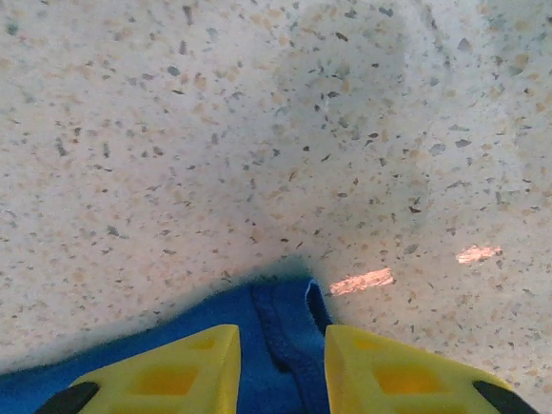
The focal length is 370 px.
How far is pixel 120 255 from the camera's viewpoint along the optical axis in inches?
5.18

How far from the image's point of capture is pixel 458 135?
99 millimetres

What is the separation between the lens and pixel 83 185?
0.406 feet

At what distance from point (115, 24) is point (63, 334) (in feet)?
0.40

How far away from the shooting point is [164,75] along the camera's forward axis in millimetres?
106

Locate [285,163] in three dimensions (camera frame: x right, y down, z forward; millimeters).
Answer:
(3, -13, 110)

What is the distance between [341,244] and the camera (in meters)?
0.12

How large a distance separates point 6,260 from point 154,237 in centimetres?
6.5

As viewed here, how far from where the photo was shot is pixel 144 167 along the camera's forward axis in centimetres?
11.8

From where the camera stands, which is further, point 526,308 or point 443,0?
point 526,308

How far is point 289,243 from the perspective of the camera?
0.12 m

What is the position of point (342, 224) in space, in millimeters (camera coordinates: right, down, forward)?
(20, 5, 114)

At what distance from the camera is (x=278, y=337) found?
4.74 inches

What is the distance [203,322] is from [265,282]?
0.086 feet

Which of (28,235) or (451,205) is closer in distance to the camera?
(451,205)

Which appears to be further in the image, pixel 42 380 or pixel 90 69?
pixel 42 380

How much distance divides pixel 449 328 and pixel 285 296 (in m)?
0.06
